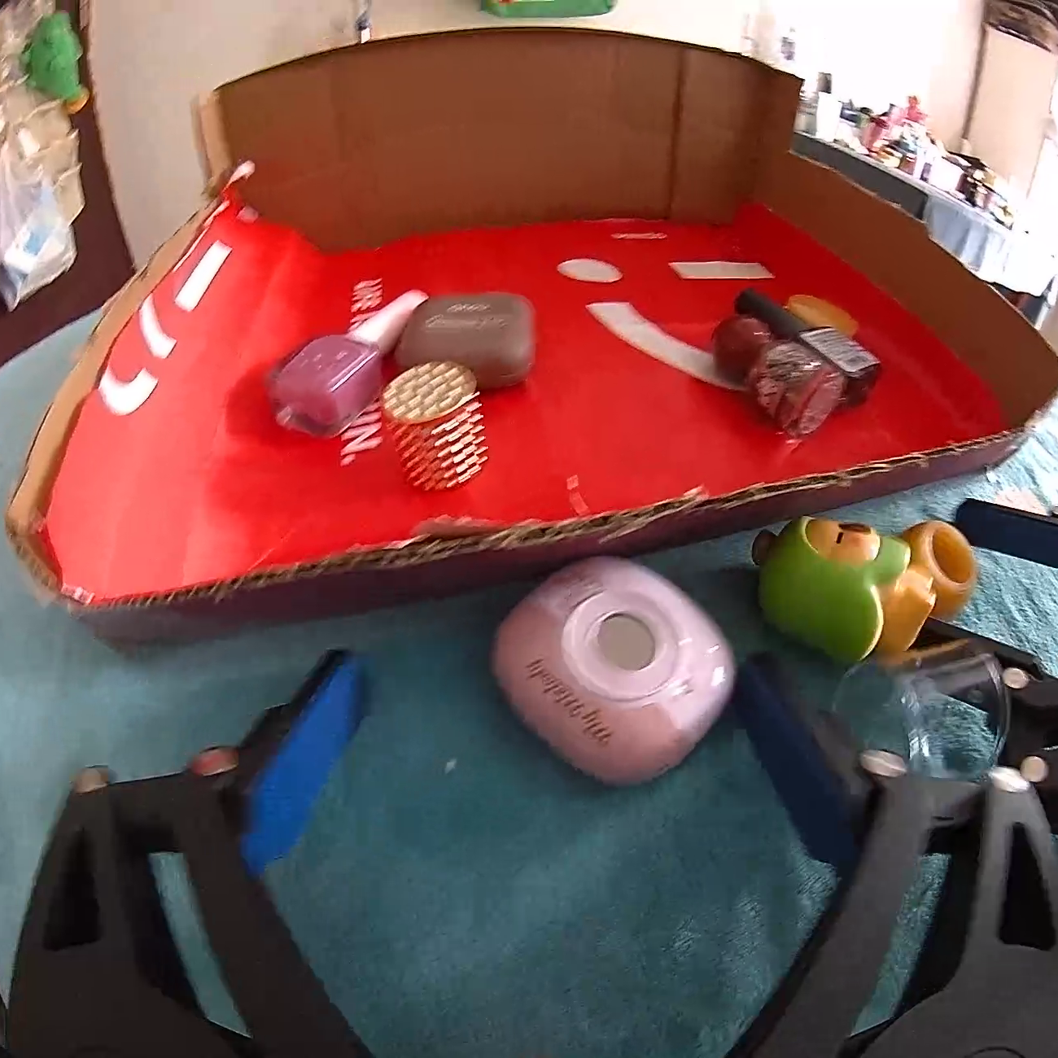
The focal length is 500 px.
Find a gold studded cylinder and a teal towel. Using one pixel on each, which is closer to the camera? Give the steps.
Gold studded cylinder: pixel (430, 402), depth ≈ 13.2 cm
Teal towel: pixel (480, 902), depth ≈ 8.5 cm
Depths: 8.5 < 13.2
Closer to the camera: teal towel
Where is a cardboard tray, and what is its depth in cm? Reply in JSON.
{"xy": [408, 137], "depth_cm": 22.4}
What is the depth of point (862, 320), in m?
0.227
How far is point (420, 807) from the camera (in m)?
0.098
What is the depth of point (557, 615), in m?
0.105
